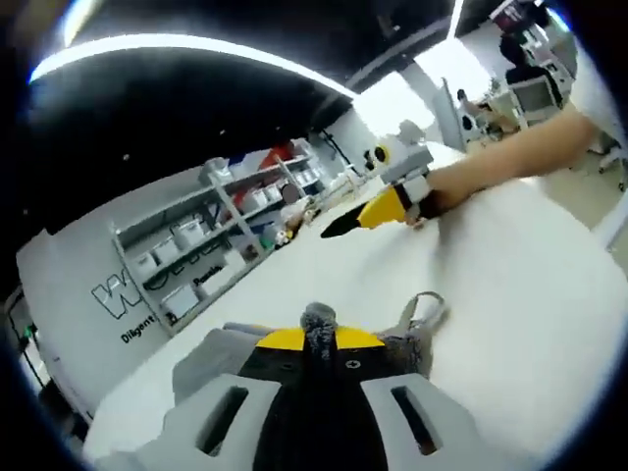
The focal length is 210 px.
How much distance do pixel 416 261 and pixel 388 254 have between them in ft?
0.218

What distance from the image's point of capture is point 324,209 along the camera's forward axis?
5.098 feet

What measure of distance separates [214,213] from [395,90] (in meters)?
5.285

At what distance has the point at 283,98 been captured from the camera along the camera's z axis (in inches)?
125.88

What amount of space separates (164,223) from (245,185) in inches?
61.69

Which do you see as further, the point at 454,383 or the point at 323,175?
the point at 323,175

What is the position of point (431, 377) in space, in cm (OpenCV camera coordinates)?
(6.7, 8.5, 8.8)

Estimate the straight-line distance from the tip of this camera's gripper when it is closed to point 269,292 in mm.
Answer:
389

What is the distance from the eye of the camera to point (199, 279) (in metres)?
2.401

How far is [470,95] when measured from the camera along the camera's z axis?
305.5 centimetres

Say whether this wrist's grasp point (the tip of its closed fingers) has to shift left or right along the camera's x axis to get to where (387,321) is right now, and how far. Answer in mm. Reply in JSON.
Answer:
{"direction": "right", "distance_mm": 63}

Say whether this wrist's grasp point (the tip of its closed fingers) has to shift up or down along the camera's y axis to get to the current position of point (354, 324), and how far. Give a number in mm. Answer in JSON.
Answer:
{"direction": "down", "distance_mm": 37}

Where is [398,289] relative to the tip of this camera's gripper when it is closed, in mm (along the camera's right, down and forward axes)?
(84, 5, 70)

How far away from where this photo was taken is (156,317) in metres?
1.756

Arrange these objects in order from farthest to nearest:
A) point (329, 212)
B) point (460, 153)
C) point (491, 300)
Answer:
1. point (329, 212)
2. point (460, 153)
3. point (491, 300)

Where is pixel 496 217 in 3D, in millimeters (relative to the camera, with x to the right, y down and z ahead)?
(197, -19, 167)

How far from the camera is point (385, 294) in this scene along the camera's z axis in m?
0.203

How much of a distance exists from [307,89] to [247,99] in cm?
144.7

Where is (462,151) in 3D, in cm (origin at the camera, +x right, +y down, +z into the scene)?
(52.8, -30.5, 58.2)

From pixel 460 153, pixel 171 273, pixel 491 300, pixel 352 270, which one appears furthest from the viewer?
pixel 171 273

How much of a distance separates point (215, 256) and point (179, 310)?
3.589 ft

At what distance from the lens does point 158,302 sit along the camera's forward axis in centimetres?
184.0

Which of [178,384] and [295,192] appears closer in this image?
[178,384]

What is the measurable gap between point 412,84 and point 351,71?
171.9 centimetres

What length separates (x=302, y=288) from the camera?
0.375 metres

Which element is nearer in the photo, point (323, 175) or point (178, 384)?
point (178, 384)

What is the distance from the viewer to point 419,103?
13.625 ft
